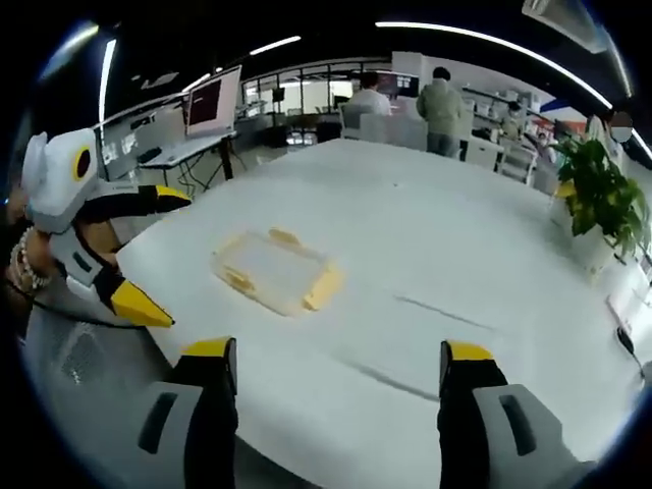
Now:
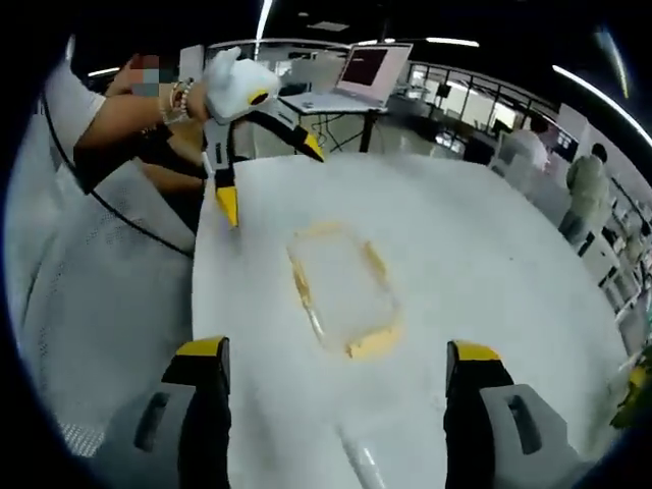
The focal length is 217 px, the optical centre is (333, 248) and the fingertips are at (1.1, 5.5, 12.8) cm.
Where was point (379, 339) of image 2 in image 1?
[325, 281]
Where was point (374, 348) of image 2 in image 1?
[326, 293]
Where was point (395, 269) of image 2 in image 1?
[307, 237]
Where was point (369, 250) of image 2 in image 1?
[276, 232]
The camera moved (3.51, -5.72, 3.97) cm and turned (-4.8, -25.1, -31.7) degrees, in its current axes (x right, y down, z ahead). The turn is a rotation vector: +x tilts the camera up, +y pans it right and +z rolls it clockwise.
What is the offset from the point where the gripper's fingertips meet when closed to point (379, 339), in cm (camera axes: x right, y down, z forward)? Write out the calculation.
Same point in image 1: (325, 281)
Lens distortion: too large to triangulate
Depth ≈ 21.5 cm
Right of the camera ≈ 5.0 cm
Down from the camera ≈ 9.8 cm
Offset = (right, down, depth) − fingertips = (5.0, 9.8, 21.5) − (1.1, 5.5, 12.8) = (3.9, 4.3, 8.7) cm
If I closed now, would that point be between the fingertips? no
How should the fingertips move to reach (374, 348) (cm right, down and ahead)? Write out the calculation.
Same point in image 1: (326, 293)
Lens distortion: too large to triangulate
Depth ≈ 21.4 cm
Right of the camera ≈ 4.4 cm
Down from the camera ≈ 10.9 cm
Offset = (right, down, depth) − fingertips = (4.4, 10.9, 21.4) − (1.1, 5.5, 12.8) = (3.3, 5.4, 8.6) cm
If I closed now, would that point be between the fingertips? no
